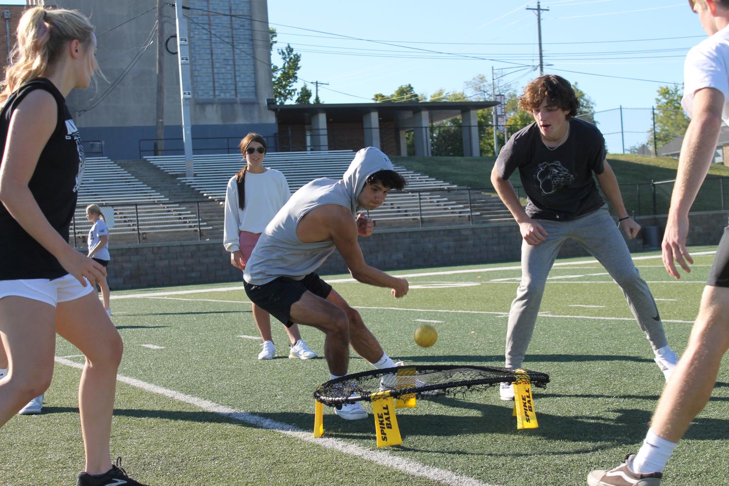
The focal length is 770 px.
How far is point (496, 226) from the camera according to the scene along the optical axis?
26.4m

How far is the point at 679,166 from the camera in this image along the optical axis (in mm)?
2736

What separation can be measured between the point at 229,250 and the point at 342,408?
3.02 metres

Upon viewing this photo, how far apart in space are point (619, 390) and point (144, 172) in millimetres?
30310

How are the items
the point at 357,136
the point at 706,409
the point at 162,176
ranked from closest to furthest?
the point at 706,409, the point at 162,176, the point at 357,136

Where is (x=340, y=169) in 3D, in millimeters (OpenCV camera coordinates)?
(-1102, -3417, 35844)

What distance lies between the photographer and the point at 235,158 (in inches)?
1431

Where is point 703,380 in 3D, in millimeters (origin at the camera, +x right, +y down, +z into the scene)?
(1251, 507, 2854)

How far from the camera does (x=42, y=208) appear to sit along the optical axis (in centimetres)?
307

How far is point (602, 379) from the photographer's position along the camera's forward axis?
550 centimetres

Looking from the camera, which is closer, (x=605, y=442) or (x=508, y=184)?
(x=605, y=442)

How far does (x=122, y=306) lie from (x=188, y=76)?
549 inches

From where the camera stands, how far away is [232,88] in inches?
1805

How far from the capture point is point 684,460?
354 cm

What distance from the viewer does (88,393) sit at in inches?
131

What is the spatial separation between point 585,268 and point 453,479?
15.6 meters

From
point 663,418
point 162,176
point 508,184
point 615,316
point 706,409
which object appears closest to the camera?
point 663,418

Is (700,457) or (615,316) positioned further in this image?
(615,316)

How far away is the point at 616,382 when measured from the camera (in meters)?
5.39

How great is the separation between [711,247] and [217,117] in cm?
2923

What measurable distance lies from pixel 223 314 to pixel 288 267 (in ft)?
23.3

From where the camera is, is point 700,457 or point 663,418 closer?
point 663,418

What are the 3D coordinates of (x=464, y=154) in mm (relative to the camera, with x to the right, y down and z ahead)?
(6198, -5476, 47969)
